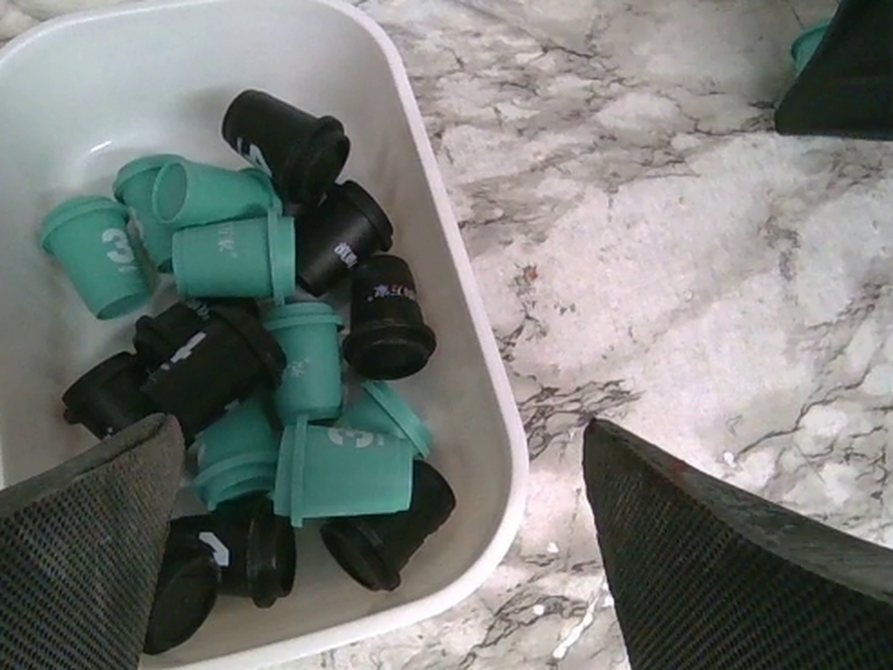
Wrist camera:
Q: depth check: the teal pod at (87,239) vs the black coffee capsule at (374,547), which is farther
A: teal pod
Q: What is the longest dimension of the teal pod at (87,239) in cm? Digits only.
A: 4.8
Q: What's the grasp width for the teal pod at (87,239) in cm? Digits only.
A: 2.8
